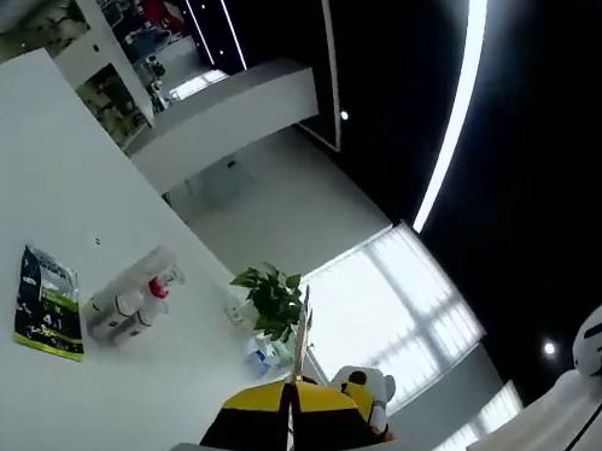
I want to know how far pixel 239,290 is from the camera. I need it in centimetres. 167.2 cm
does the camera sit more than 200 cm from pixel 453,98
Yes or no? No
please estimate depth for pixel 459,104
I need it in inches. 49.8 in
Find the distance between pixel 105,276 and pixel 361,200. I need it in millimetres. 2997 mm
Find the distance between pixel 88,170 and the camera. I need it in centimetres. 47.2 cm
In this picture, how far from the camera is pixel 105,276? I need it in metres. 0.368 m
